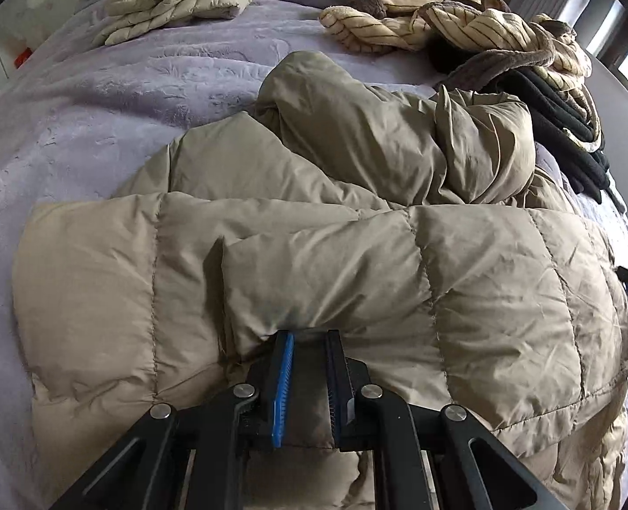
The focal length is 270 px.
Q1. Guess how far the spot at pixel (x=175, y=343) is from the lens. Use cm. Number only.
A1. 10

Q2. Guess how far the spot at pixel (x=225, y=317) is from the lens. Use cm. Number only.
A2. 10

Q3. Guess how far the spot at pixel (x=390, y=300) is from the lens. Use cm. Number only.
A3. 11

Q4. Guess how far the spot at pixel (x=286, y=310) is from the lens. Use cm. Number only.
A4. 10

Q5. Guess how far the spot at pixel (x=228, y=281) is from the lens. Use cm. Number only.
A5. 10

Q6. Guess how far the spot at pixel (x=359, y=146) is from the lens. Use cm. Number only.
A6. 15

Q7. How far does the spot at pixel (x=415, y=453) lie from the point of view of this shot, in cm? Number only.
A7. 5

